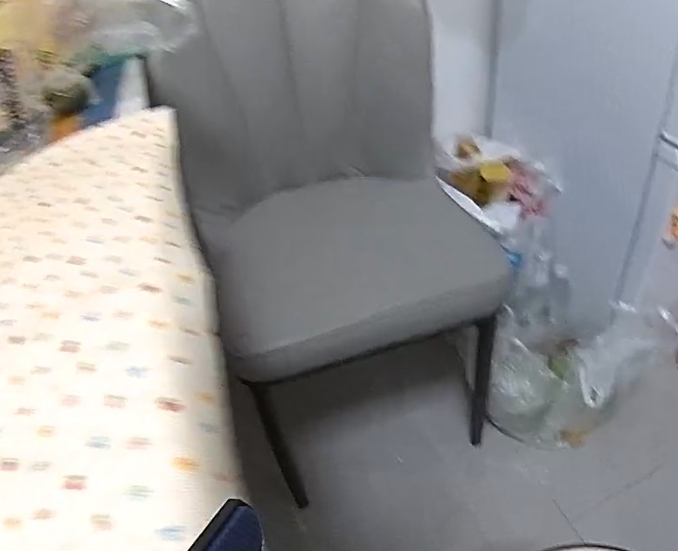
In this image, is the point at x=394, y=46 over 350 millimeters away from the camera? Yep.
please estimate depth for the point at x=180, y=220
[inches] 15 inches.
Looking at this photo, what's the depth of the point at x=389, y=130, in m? 0.94 meters.
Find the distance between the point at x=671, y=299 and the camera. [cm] 97 centimeters.
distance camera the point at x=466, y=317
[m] 0.74 meters.
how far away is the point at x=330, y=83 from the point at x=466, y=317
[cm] 48 centimeters.
